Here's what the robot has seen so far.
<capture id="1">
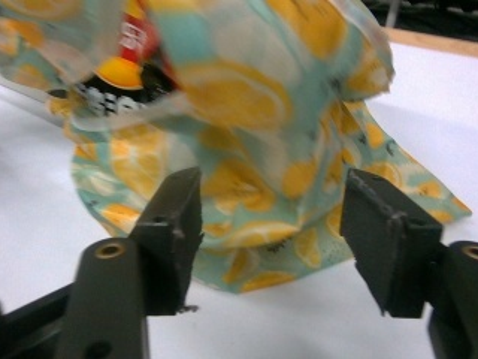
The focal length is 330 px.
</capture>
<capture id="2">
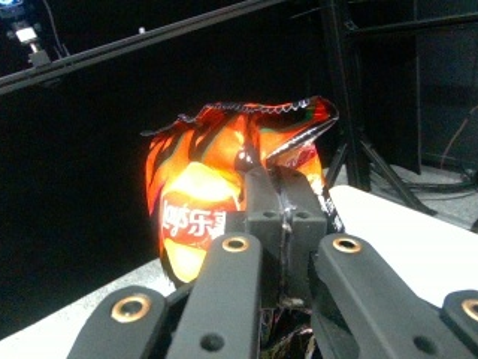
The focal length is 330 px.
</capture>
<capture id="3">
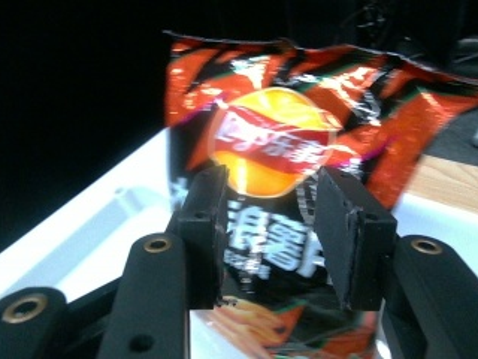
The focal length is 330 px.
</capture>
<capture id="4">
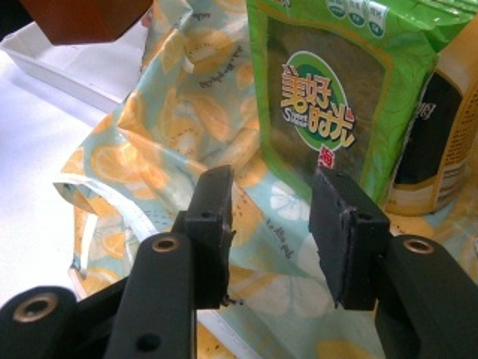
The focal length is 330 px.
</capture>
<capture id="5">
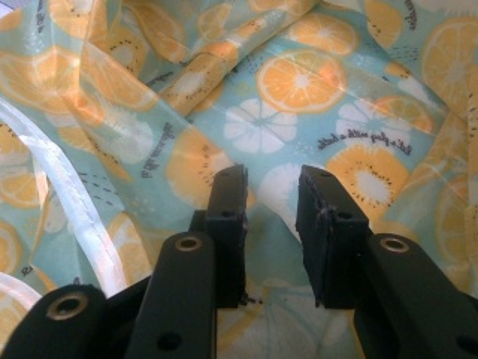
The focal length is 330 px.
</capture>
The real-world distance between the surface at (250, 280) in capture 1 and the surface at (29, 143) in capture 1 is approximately 0.297 metres.
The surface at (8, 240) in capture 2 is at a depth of 1.056 metres.
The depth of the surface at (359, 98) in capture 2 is 1.455 metres.
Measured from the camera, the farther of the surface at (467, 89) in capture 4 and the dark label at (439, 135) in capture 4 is the dark label at (439, 135) in capture 4.
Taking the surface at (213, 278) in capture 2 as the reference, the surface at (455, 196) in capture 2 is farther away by 1.397 metres.
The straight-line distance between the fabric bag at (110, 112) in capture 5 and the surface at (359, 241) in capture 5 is 0.115 metres.
